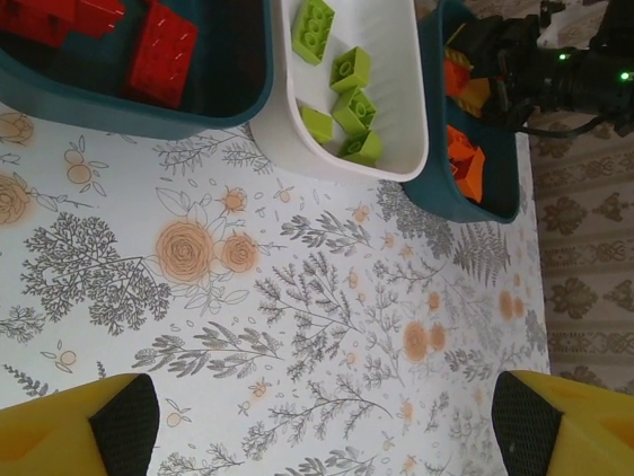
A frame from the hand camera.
What's the depth to the point at [375, 77]? Answer in a sentence.
Answer: The depth at the point at [375, 77] is 17.1 inches.
Give the depth of the point at [604, 404] relative to the camera. Answer in a sentence.
Answer: From the look of it, the point at [604, 404] is 2.9 inches from the camera.
closer to camera: the point at [328, 248] or the point at [614, 364]? Answer in a sentence.
Answer: The nearer to the camera, of the point at [328, 248] and the point at [614, 364], is the point at [328, 248].
Work out how far the point at [322, 351] is from the camera's viewpoint. Answer in a sentence.
Answer: Looking through the camera, the point at [322, 351] is about 14.1 inches away.
Depth reading at the point at [108, 366]? Answer in a sentence.
Answer: The depth of the point at [108, 366] is 9.7 inches.
Q: distance between the point at [108, 366] and the point at [235, 64]? Answer in a sentence.
Answer: A string stretched from the point at [108, 366] to the point at [235, 64] would measure 7.9 inches.
How much distance lies between the point at [322, 351] and the point at [375, 77], point to point? Answer in a sentence.
Answer: The distance separating the point at [322, 351] and the point at [375, 77] is roughly 10.6 inches.
Please tell me the depth of the point at [235, 64] as seen from the camera. Answer in a sentence.
Answer: The point at [235, 64] is at a depth of 11.3 inches.
